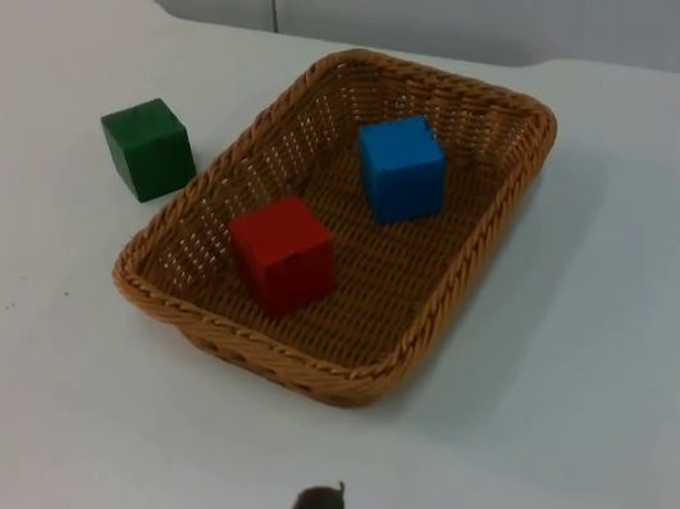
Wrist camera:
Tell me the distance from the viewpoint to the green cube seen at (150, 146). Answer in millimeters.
567mm.
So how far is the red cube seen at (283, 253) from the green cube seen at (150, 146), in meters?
0.167m.
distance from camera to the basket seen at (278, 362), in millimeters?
422mm.
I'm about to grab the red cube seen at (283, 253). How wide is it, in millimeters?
64mm.
